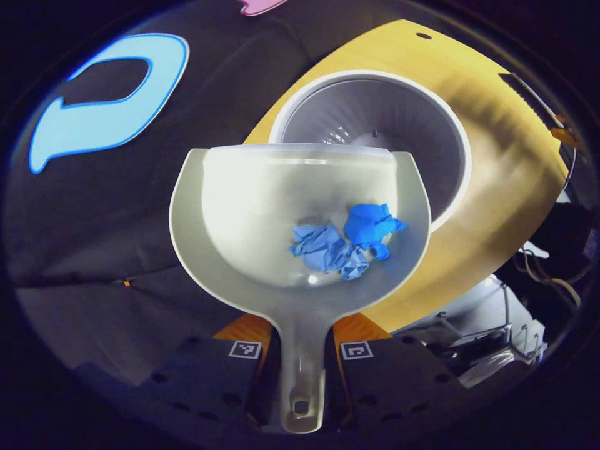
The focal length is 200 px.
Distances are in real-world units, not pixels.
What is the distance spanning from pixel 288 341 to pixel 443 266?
0.816ft

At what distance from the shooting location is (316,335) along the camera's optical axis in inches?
3.79

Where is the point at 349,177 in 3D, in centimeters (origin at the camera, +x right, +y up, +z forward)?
(3.2, 3.6, 12.6)

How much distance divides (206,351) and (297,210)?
0.108 metres

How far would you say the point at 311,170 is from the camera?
0.125 m

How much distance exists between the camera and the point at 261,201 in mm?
132

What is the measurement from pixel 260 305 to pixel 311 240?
59 mm

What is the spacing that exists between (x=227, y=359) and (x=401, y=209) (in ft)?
0.477

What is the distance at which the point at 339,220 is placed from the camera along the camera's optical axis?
13.3 centimetres

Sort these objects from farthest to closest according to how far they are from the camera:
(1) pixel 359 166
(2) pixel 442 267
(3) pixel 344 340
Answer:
(2) pixel 442 267
(1) pixel 359 166
(3) pixel 344 340

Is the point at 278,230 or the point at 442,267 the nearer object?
the point at 278,230

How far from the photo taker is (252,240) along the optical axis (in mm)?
139

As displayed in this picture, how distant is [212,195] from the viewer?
0.432ft

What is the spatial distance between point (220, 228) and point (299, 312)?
3.34 inches

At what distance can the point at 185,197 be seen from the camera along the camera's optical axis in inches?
4.59

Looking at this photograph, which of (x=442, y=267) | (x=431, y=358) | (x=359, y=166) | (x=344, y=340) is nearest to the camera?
(x=431, y=358)

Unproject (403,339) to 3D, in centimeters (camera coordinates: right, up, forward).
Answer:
(4.9, -6.2, 7.1)

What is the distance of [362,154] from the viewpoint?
0.388ft

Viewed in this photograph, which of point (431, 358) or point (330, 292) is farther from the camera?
point (330, 292)

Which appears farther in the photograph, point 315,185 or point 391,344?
point 315,185

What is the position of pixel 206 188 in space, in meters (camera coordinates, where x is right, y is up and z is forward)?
(-0.067, 0.030, 0.130)

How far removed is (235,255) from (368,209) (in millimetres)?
100

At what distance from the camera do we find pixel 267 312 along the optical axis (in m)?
0.111
